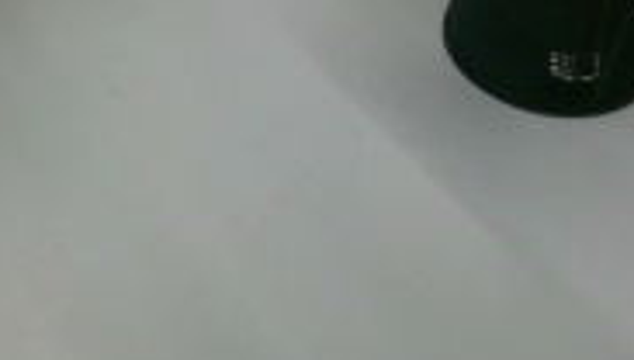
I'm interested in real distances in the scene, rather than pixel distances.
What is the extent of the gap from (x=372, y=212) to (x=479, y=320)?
4.8 centimetres

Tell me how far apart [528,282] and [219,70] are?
13.6 cm

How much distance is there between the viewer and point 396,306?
0.751ft

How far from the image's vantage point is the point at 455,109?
276 mm

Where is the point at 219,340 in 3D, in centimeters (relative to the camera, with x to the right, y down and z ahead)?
(-2.9, 4.7, 22.2)

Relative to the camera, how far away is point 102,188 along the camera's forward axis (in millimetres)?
253

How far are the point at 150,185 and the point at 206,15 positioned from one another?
0.287ft

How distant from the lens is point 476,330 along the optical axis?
0.225 m

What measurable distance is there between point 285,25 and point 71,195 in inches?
4.35

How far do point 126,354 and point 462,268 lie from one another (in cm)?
10.4

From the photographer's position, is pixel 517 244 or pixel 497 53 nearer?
pixel 517 244

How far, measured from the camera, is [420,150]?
0.265m

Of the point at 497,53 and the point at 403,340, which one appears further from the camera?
the point at 497,53

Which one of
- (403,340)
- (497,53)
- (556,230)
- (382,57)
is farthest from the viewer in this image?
(382,57)

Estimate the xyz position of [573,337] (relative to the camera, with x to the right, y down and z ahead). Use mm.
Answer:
(73, 45, 224)

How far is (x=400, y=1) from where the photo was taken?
31.2cm

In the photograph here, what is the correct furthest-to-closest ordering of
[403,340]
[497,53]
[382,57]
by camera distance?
[382,57] > [497,53] > [403,340]

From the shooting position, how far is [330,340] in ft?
0.729

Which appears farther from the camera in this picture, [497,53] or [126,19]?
[126,19]

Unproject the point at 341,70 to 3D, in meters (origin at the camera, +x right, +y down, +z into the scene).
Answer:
(0.009, -0.042, 0.288)

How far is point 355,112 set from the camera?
275mm

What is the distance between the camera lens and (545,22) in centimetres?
24.7
